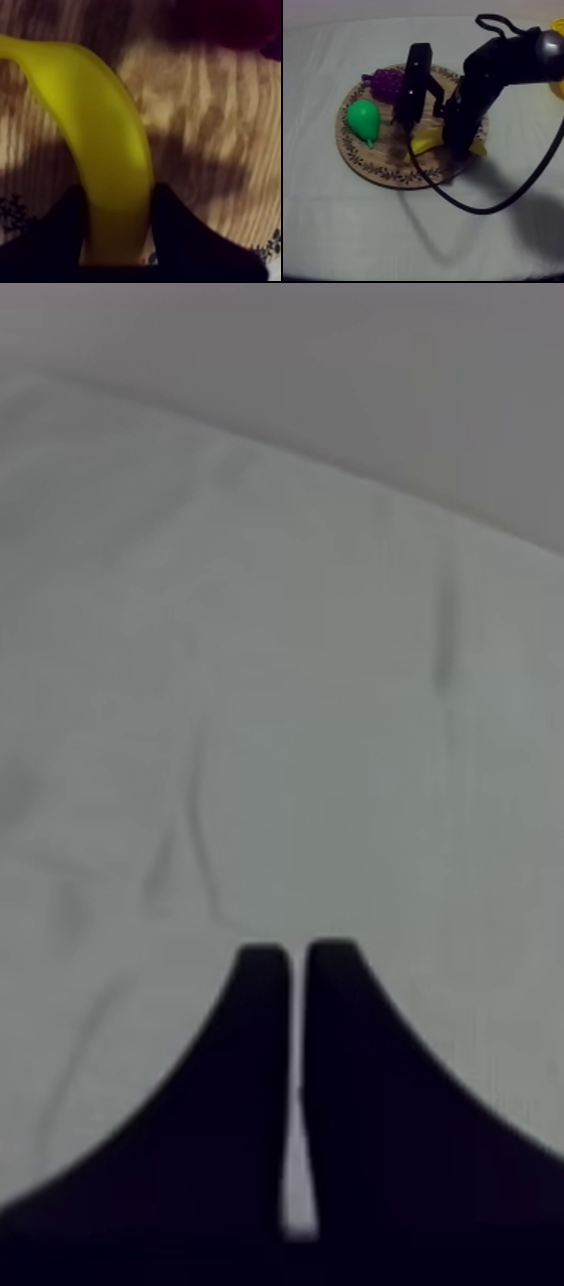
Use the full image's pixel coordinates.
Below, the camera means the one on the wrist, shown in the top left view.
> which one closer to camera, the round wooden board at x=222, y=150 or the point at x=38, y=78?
The point at x=38, y=78.
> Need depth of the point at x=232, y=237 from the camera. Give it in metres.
Approx. 0.163 metres.
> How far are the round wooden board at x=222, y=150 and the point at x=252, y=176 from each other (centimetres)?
Approx. 2.7 centimetres.
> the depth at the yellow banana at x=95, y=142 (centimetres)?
Approx. 10.7 centimetres.
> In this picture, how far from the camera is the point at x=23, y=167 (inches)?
Approx. 5.2 inches.
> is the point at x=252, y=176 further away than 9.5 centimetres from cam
Yes.
